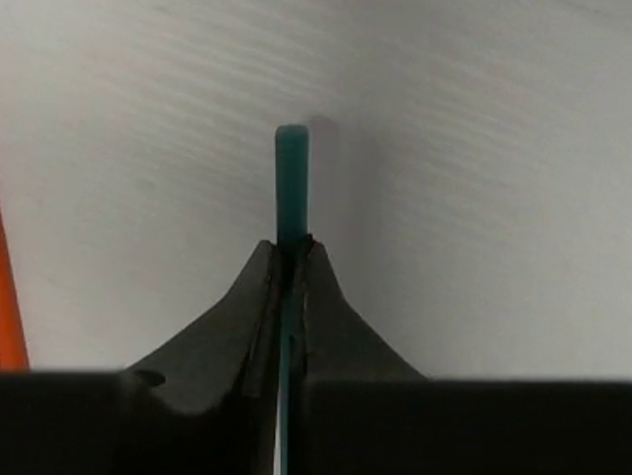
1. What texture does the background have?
Faint, fine ripples or streaks
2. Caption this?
Gripper holding a thin teal strip
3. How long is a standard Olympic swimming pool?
50 metres
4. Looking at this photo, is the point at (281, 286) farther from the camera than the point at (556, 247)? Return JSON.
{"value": false}
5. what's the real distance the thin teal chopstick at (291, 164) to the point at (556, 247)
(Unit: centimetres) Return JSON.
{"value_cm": 7}
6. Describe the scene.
A dark gripper with two tapered fingers holds a thin, flat-looking teal object upright in the frame. Behind it is a pale greyish surface with soft shadows. A strip of bright orange shows at the left edge.
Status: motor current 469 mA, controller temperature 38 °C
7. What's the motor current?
The motor current is 469 mA.
